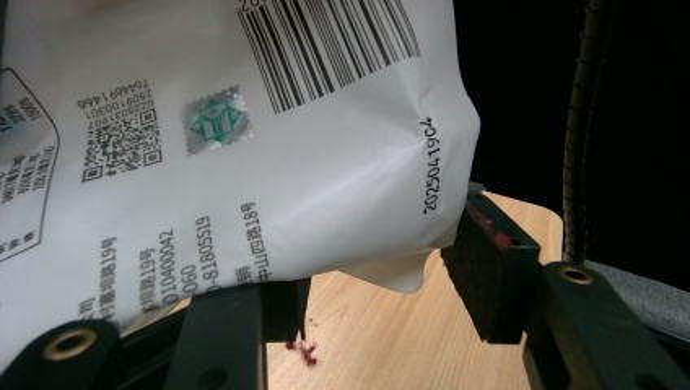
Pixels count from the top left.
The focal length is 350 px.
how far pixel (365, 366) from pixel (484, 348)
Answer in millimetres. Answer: approx 77 mm
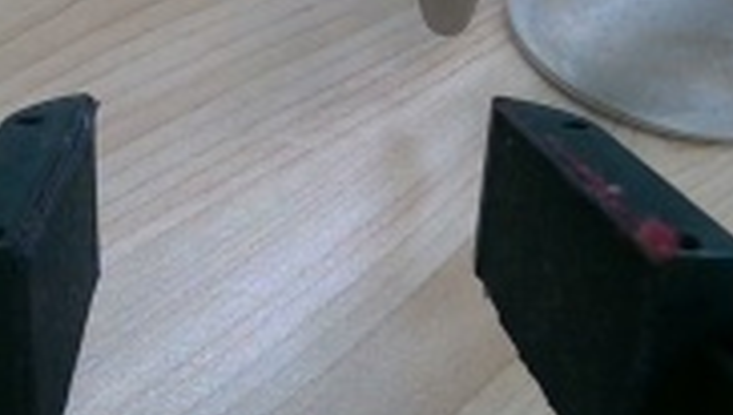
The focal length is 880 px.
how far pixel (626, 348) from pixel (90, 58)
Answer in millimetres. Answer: approx 154 mm
